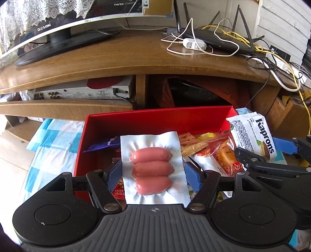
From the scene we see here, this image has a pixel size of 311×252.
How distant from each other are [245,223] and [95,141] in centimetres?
24.3

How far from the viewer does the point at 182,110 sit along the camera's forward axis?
0.253 meters

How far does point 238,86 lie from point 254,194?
0.494 meters

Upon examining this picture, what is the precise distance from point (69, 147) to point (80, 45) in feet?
1.013

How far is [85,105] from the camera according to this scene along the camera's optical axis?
0.281 meters

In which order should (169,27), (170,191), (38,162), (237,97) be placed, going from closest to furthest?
(170,191), (38,162), (237,97), (169,27)

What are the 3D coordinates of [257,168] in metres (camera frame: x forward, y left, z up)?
(0.104, -0.092, -0.034)

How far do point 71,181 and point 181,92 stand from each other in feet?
1.151

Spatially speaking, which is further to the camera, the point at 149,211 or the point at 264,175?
the point at 264,175

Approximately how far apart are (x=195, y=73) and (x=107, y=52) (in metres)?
0.205

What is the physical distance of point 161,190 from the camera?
5.21 inches

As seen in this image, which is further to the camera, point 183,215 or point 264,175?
point 264,175

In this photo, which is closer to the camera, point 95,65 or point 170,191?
point 170,191

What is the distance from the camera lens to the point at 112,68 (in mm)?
228

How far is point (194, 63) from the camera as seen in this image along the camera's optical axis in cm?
24.9

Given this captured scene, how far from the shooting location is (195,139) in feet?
0.816

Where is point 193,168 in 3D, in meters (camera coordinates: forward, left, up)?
(0.120, -0.033, -0.033)

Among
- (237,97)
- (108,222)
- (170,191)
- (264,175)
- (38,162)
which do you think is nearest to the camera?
(108,222)

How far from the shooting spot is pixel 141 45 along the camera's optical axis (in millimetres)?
319

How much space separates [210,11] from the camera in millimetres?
423

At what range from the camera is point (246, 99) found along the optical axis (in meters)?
0.433

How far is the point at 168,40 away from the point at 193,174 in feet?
1.177

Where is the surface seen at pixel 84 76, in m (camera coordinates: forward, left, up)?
(0.230, 0.131, 0.100)
